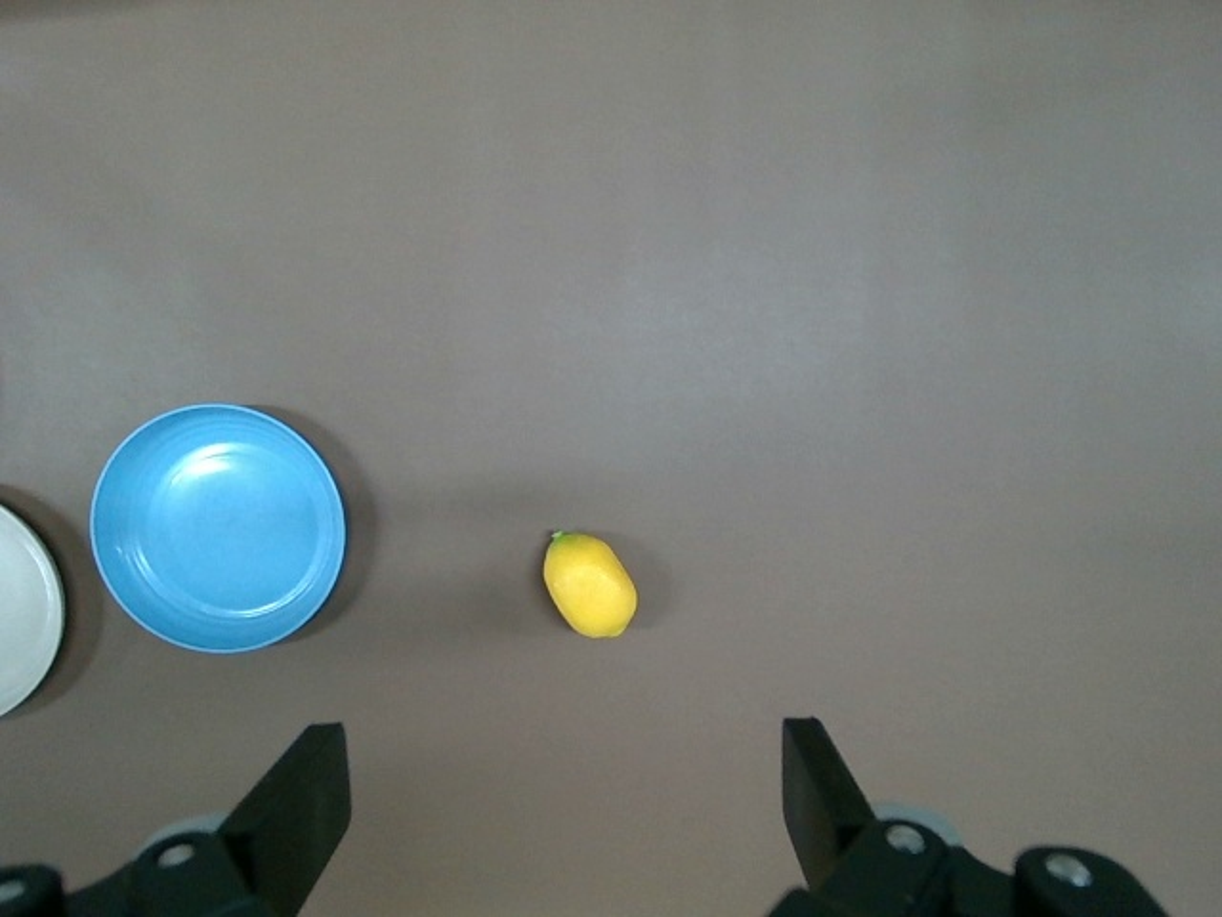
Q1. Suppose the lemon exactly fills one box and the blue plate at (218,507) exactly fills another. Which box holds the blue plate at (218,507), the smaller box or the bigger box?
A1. The bigger box.

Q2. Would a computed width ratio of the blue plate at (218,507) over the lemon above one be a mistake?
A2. No.

